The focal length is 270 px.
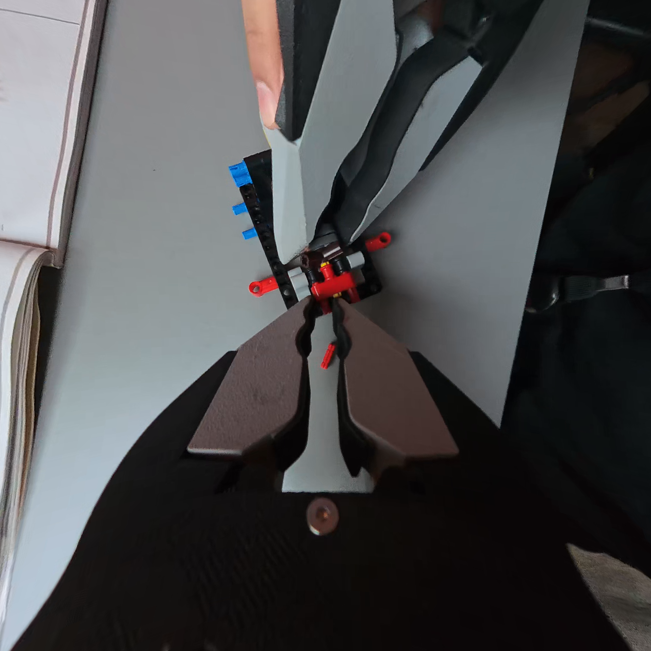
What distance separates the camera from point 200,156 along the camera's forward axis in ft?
0.539

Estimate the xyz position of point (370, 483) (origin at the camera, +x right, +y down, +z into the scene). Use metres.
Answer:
(0.027, 0.095, 0.165)

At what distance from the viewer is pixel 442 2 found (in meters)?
0.092

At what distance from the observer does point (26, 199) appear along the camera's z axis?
0.500ft

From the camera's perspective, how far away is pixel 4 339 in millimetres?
137

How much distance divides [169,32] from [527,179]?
0.240 meters

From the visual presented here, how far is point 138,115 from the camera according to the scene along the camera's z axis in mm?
163

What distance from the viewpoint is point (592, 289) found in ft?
0.581

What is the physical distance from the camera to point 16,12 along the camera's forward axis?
15.5 centimetres

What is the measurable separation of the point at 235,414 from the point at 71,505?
0.532 feet

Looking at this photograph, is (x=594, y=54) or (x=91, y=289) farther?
(x=594, y=54)

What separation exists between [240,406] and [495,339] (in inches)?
6.47

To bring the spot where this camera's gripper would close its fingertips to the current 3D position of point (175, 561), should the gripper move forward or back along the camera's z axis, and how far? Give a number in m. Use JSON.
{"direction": "back", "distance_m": 0.108}

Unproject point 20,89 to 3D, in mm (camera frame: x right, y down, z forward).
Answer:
(-172, -133, 154)

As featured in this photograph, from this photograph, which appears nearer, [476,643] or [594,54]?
[476,643]

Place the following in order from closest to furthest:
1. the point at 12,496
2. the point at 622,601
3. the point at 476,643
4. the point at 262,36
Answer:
1. the point at 476,643
2. the point at 262,36
3. the point at 12,496
4. the point at 622,601

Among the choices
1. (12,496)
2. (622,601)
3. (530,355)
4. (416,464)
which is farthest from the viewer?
(622,601)

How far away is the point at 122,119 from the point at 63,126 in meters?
0.030

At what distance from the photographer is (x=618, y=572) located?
3.068 feet

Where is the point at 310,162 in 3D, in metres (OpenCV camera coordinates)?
(-0.005, -0.058, 0.097)

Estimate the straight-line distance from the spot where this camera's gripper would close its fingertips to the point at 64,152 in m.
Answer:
0.169

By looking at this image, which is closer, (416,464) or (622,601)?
(416,464)

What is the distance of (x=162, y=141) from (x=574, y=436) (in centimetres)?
32.8

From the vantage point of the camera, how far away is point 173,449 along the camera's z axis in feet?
0.212

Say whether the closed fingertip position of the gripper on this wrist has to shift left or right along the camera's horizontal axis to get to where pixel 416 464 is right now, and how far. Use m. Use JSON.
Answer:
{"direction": "right", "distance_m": 0.021}

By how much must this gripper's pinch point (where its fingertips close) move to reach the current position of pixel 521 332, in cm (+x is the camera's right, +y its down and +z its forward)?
(15.7, 2.0, 6.6)

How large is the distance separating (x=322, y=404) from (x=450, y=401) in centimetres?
9.9
